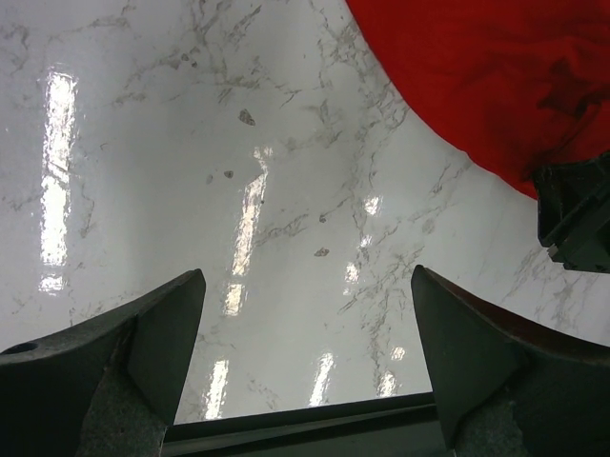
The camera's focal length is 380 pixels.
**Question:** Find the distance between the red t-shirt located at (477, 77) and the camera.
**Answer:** 25 centimeters.

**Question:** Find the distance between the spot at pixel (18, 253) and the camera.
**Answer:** 19 centimeters.

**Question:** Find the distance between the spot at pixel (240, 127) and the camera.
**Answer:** 21 centimeters.

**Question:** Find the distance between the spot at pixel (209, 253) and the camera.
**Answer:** 23 centimeters.

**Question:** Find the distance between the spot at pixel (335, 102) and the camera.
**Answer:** 23 centimeters.

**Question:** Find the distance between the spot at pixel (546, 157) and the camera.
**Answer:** 29 centimeters.

